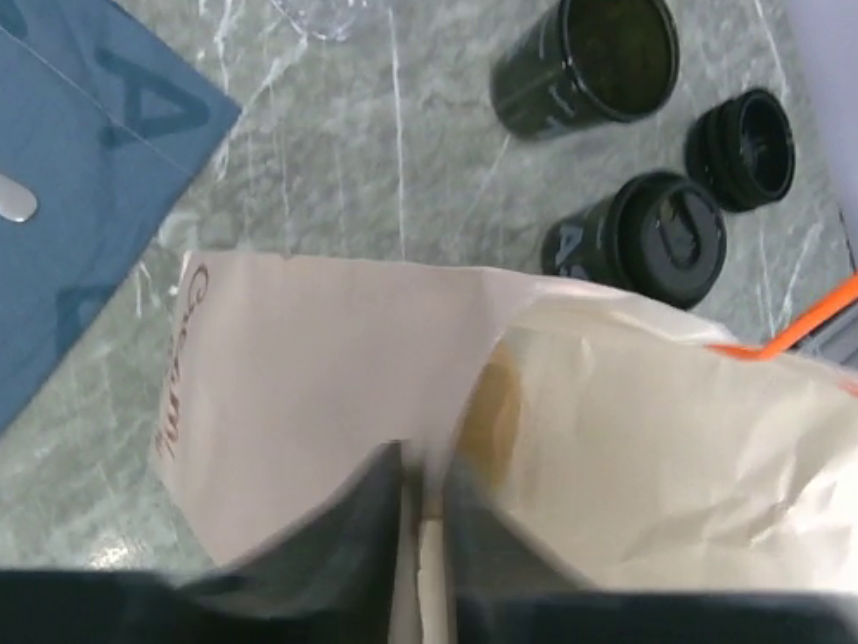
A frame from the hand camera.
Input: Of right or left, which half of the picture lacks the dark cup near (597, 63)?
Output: left
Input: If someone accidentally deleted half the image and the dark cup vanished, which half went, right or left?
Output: right
